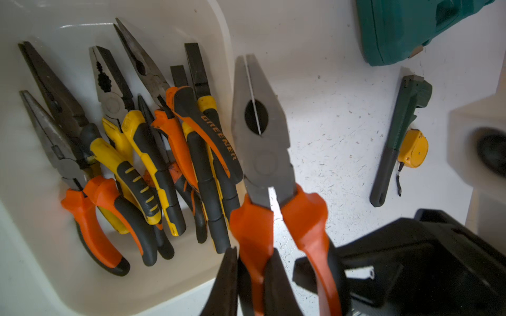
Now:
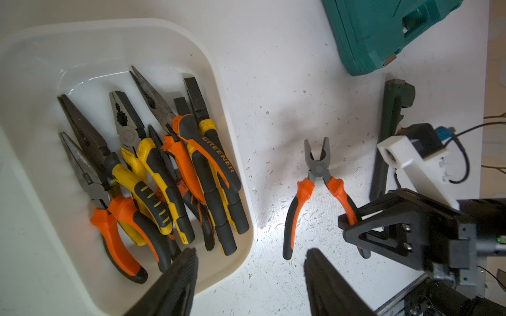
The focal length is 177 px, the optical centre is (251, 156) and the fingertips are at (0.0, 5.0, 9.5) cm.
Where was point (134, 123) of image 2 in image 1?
[119, 90]
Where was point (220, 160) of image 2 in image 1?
[221, 145]
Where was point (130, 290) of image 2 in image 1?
[108, 283]
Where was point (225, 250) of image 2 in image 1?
[217, 248]
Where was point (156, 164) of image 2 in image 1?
[145, 143]
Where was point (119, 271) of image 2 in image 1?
[95, 261]
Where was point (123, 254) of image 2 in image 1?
[101, 243]
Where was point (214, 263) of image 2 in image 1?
[205, 258]
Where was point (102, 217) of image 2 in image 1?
[76, 200]
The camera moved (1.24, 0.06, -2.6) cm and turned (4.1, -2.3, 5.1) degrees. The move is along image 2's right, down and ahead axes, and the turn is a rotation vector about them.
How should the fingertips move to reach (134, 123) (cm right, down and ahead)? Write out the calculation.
Same point in image 1: (119, 90)
Lens distortion: small
Corrected for the turn = (119, 90) rotated by (-4.1, 2.3, -5.1) degrees = (128, 117)
Disparity in x = 128 − 134 = -6 px, too small to triangulate
Depth ≈ 18.3 cm
Right of the camera ≈ -12.2 cm
Down from the camera ≈ -3.2 cm
From the fingertips = (right, down, depth) − fingertips = (-12.2, -3.2, 18.3) − (0.0, 5.0, 9.5) = (-12.2, -8.2, 8.8) cm
Is that point where the fingertips would close? no
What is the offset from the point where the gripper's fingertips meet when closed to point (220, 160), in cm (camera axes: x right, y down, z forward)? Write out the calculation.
Same point in image 1: (221, 145)
Lens distortion: small
Corrected for the turn = (221, 145) rotated by (-4.1, 2.3, -5.1) degrees = (228, 160)
Disparity in x = 228 − 220 = 8 px, too small to triangulate
Depth ≈ 17.7 cm
Right of the camera = (x − centre x) × depth / focal length = (220 − 251) × 17.7 / 177 = -3.1 cm
Down from the camera = (y − centre y) × depth / focal length = (160 − 156) × 17.7 / 177 = 0.4 cm
From the fingertips = (right, down, depth) − fingertips = (-3.1, 0.4, 17.7) − (0.0, 5.0, 9.5) = (-3.1, -4.6, 8.2) cm
Is that point where the fingertips would close? no
